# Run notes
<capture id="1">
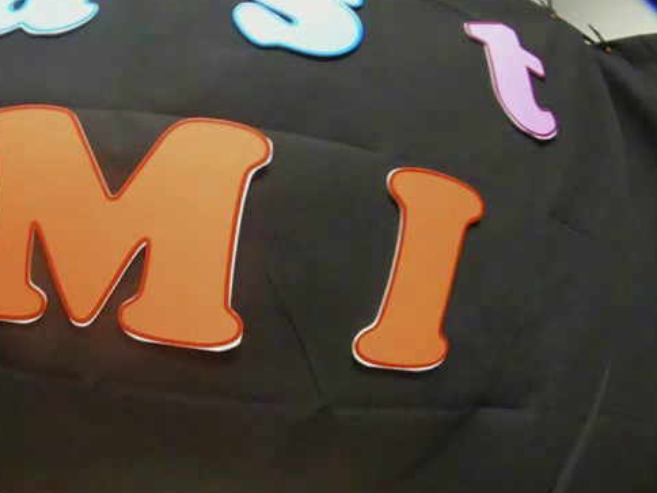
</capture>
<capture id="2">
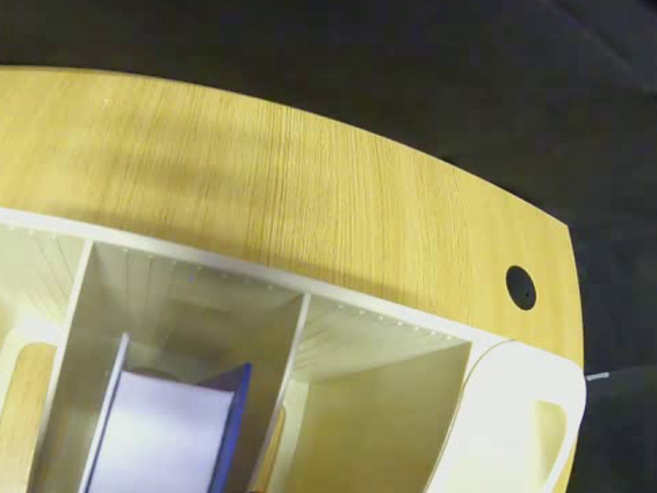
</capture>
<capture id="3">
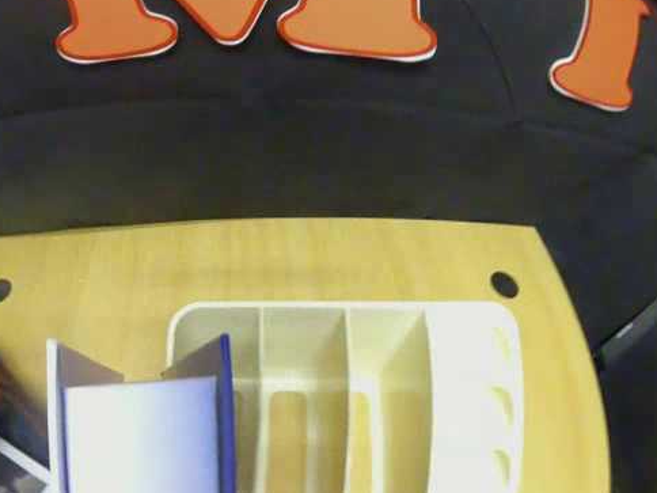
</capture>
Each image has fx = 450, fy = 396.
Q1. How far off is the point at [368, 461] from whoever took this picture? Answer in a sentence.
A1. The point at [368, 461] appears at a camera distance of 483 millimeters.

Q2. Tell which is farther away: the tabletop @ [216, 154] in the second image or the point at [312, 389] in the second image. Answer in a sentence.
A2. Of the two, the tabletop @ [216, 154] in the second image and the point at [312, 389] in the second image, the farther is the tabletop @ [216, 154] in the second image.

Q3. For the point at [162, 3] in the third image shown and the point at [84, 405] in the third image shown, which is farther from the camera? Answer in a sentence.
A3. Given the point at [162, 3] in the third image shown and the point at [84, 405] in the third image shown, the farther one from the lens is the point at [162, 3] in the third image shown.

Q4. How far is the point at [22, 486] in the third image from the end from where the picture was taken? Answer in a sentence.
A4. The depth of the point at [22, 486] in the third image from the end is 448 millimeters.

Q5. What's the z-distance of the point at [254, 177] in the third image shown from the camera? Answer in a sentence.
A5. Along the camera's viewing axis, the point at [254, 177] in the third image shown is 592 millimeters out.

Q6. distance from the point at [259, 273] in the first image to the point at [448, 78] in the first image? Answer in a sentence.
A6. distance from the point at [259, 273] in the first image to the point at [448, 78] in the first image is roughly 448 millimeters

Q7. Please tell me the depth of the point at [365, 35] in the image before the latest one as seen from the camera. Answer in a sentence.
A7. From where the picture was taken, the point at [365, 35] in the image before the latest one is about 300 millimeters away.

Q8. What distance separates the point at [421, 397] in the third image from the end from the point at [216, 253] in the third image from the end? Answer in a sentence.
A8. A straight line from the point at [421, 397] in the third image from the end to the point at [216, 253] in the third image from the end would be 368 millimeters long.

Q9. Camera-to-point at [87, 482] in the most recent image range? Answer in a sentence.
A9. From where the picture was taken, the point at [87, 482] in the most recent image is about 64 millimeters away.

